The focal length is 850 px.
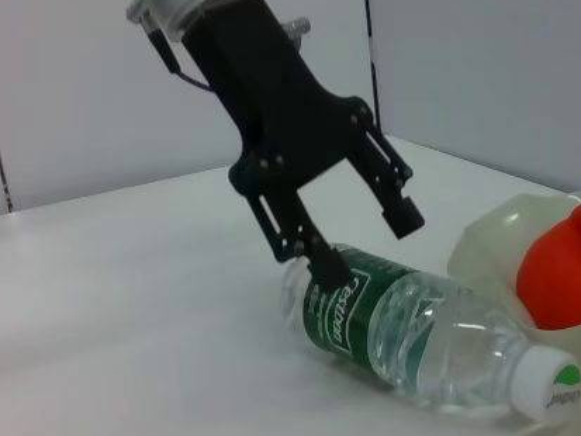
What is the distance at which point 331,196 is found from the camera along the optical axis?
0.772 m

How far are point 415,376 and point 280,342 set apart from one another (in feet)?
0.406

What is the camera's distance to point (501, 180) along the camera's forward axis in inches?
29.75

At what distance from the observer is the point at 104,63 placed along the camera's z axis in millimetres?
864

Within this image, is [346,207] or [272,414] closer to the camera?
[272,414]

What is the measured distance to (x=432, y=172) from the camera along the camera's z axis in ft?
2.645

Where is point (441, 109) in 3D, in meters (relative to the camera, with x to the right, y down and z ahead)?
(0.153, -0.111, 0.854)

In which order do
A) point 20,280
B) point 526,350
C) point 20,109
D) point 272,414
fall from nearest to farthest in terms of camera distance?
point 526,350 → point 272,414 → point 20,280 → point 20,109

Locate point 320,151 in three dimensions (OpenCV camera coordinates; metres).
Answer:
(0.013, -0.030, 0.384)

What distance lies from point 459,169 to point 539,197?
0.282 meters

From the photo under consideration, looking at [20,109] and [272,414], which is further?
[20,109]

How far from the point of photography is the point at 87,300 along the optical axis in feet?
1.996

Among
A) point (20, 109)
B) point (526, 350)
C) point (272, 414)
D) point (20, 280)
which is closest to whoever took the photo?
point (526, 350)

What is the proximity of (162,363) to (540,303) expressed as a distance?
218 millimetres

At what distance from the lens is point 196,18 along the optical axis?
37.9 centimetres

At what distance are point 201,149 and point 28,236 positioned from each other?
0.736ft

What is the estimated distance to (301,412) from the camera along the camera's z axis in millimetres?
433

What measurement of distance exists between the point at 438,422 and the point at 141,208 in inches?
17.99

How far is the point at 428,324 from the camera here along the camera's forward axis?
40.0 centimetres

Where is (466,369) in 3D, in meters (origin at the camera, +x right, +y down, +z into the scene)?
(0.081, 0.070, 0.388)

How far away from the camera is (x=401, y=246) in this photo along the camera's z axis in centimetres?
63.2

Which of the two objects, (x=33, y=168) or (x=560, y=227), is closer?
(x=560, y=227)

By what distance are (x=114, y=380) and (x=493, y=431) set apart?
21.6 centimetres
